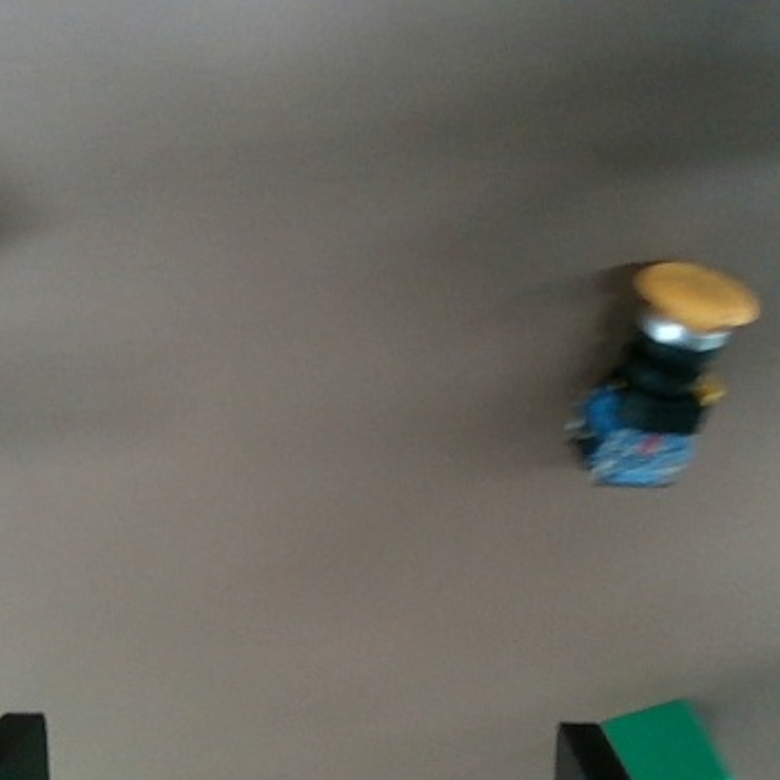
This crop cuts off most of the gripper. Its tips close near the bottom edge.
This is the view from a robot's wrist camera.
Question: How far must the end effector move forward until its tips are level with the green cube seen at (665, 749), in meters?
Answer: 0.27 meters

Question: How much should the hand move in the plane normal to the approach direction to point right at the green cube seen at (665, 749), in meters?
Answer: Right 0.17 meters and down 0.12 meters

